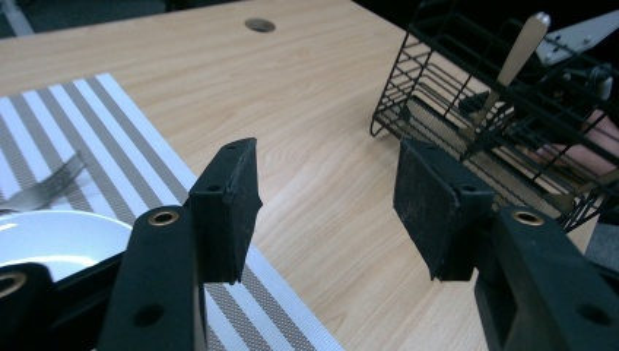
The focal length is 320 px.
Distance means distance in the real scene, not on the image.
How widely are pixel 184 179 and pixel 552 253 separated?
0.906 ft

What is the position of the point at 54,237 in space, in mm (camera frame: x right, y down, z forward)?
(-181, 44, 223)

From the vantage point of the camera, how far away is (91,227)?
227 mm

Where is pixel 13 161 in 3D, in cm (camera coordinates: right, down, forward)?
(-25.0, -1.2, 26.6)

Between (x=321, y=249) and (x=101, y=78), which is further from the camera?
(x=101, y=78)

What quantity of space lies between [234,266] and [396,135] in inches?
11.39

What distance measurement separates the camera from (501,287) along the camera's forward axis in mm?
72

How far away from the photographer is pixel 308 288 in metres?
0.24

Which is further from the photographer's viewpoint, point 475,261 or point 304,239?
point 304,239

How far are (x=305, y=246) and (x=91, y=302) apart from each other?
0.678 ft

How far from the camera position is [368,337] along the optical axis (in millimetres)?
228

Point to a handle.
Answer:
(510, 59)

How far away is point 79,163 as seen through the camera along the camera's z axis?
262 millimetres

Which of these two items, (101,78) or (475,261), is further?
(101,78)

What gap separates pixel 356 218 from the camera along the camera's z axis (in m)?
0.29

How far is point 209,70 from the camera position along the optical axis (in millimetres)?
400

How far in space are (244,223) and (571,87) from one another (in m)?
0.36

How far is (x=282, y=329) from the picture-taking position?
0.720 ft
